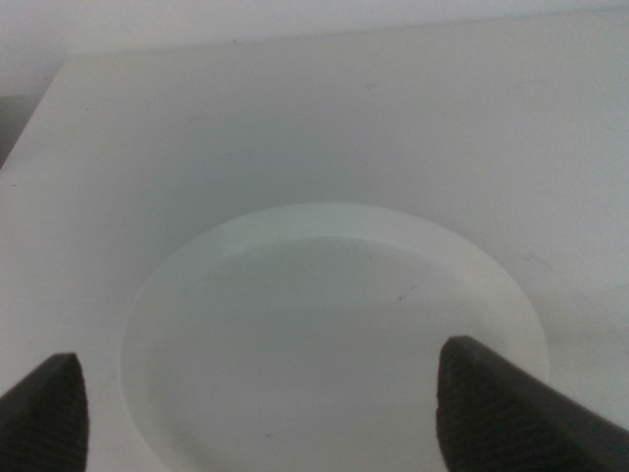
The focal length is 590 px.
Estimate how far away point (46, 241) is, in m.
0.37
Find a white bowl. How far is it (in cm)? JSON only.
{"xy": [338, 328], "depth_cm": 28.5}
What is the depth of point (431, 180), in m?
0.38
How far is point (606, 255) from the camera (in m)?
0.31
